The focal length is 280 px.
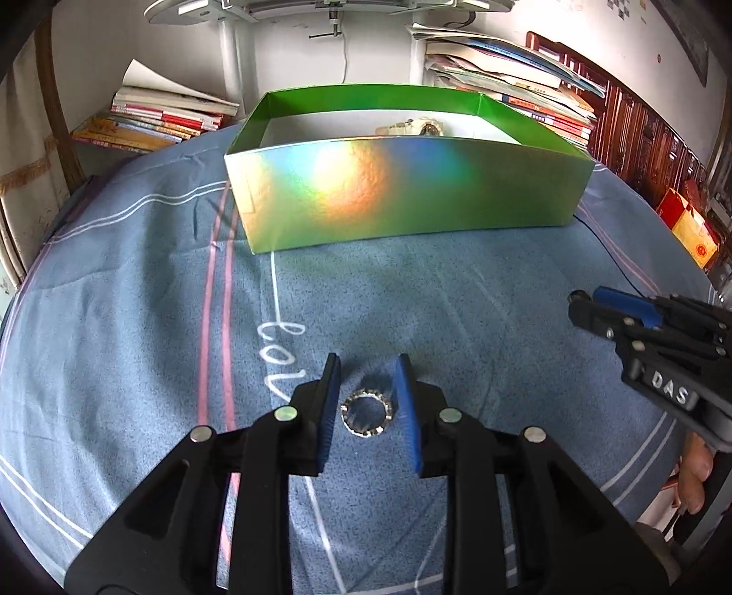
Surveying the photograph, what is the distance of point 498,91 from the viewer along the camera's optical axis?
310 millimetres

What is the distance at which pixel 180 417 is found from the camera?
0.106 meters

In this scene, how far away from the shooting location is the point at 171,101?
28.1 centimetres

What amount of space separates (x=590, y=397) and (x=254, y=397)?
183 mm

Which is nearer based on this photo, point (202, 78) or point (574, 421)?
point (574, 421)

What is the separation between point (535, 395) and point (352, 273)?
0.414 ft

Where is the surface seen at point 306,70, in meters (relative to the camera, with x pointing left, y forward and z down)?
(0.119, 0.431, -0.443)

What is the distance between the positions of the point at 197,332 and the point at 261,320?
0.133ft

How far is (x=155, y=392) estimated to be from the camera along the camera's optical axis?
0.112m

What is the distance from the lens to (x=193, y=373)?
0.403 feet

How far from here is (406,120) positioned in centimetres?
30.1

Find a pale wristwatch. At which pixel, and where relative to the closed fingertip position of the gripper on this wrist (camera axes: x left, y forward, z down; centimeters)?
(419,128), offset (-5.7, 12.8, -20.5)

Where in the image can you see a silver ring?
(365, 414)

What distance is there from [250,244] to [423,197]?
114 mm

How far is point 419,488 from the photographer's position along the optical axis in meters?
0.094

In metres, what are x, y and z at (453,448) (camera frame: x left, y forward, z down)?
(-0.024, 0.066, 0.044)

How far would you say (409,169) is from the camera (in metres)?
0.150

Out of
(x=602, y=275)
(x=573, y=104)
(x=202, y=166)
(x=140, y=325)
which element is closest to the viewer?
(x=140, y=325)

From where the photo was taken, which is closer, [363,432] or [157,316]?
[363,432]
